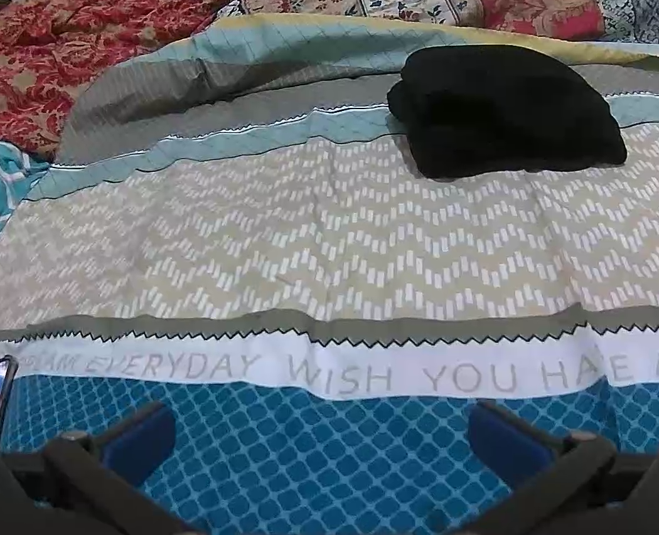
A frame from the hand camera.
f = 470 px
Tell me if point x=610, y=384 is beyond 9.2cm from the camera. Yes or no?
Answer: Yes.
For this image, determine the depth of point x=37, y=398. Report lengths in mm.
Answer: 286mm.
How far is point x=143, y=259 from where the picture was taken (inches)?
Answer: 15in.
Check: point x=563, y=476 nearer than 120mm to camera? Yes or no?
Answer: Yes.
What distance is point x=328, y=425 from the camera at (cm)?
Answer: 24cm.
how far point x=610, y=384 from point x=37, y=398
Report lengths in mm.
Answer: 375mm.
